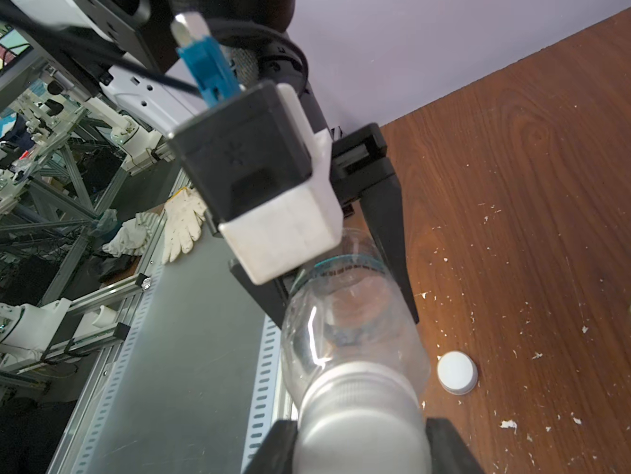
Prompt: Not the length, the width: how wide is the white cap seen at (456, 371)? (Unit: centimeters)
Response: A gripper closing on the white cap seen at (456, 371) needs an opening of about 3.8 centimeters.

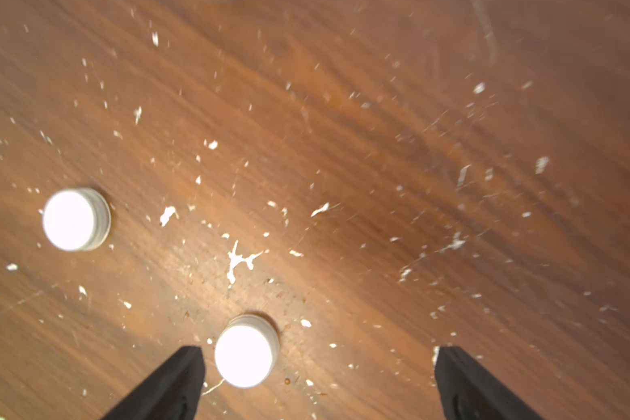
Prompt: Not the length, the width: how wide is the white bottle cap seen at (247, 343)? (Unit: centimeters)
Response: A gripper closing on the white bottle cap seen at (247, 343) needs an opening of about 3.9 centimeters.

